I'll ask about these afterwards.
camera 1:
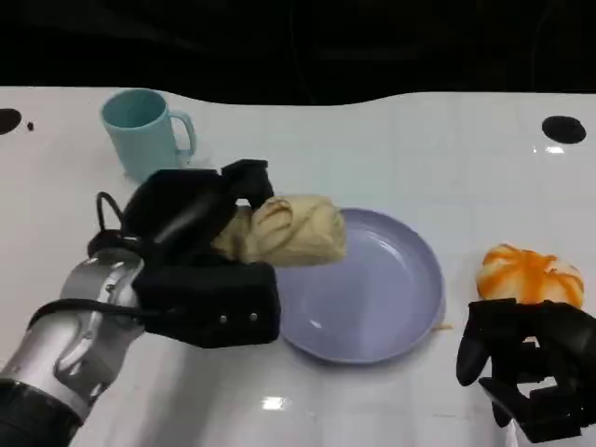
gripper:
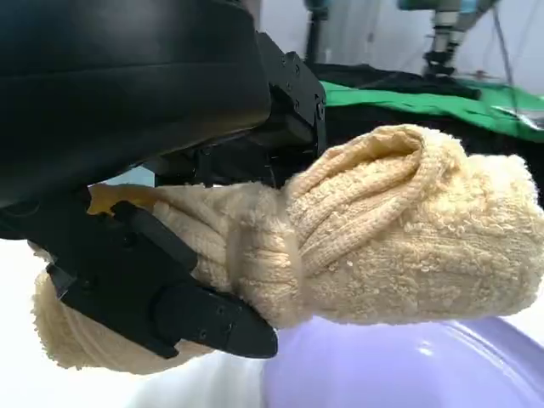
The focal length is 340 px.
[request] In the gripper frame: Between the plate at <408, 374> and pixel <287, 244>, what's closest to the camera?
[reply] Pixel <287, 244>
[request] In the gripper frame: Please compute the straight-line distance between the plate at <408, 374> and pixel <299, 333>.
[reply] 7.7 cm
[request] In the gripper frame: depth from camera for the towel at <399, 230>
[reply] 10.3 cm
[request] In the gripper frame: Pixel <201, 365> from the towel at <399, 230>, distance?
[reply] 17.9 cm
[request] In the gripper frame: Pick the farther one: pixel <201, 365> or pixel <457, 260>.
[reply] Pixel <201, 365>
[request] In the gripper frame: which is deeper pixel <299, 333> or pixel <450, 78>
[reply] Pixel <450, 78>
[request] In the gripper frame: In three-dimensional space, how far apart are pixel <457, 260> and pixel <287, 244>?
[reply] 5.2 cm
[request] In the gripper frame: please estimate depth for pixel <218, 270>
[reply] 11.0 cm
